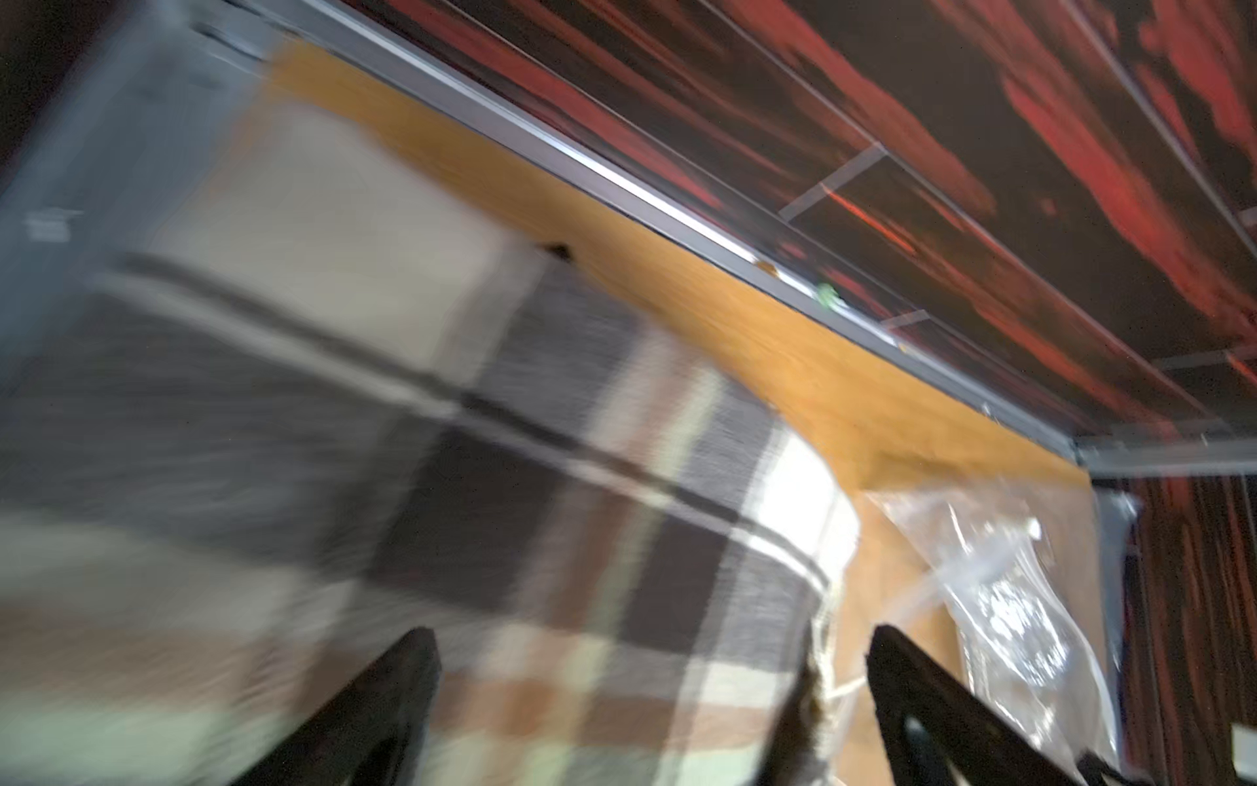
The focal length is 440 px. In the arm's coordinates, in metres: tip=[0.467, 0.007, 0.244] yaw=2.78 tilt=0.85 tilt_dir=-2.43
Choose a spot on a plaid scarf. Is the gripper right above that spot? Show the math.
Plaid scarf: pixel (543, 516)
Going straight down, the gripper lands at: (543, 594)
Error right in the picture: about -0.003 m
Error up in the picture: about 0.025 m
Picture right, in the arm's axes = (cos(yaw), sin(yaw)) = (cos(2.78), sin(2.78)) = (-0.935, 0.354)
Picture up, in the arm's axes = (-sin(yaw), cos(yaw)) = (-0.354, -0.935)
Move = error right * picture right + error up * picture up = -0.003 * (-0.935, 0.354) + 0.025 * (-0.354, -0.935) = (-0.006, -0.024) m
Target = tip + move = (0.467, 0.007) + (-0.006, -0.024) = (0.461, -0.017) m
Distance to move = sqrt((-0.006)^2 + (-0.024)^2) = 0.025 m
Lined up (within 0.02 m)? 0.025 >= 0.02, so no
